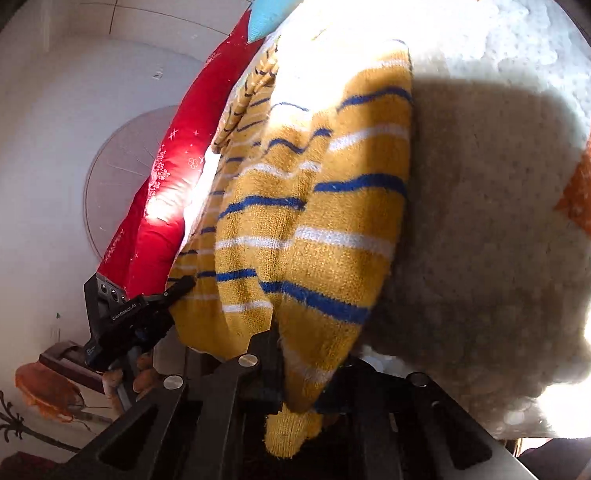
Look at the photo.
Depth estimate for pixel column 362, row 397, please.

It's 2.4 inches away.

Please estimate how far pixel column 235, row 59 lies from pixel column 345, row 185.

Best guess: 37.9 inches.

What depth would a depth sensor at the camera report for pixel column 181, row 125?

Around 24.9 inches.

Is pixel column 345, row 185 more remote from the camera than pixel column 295, row 175? (Y/N)

N

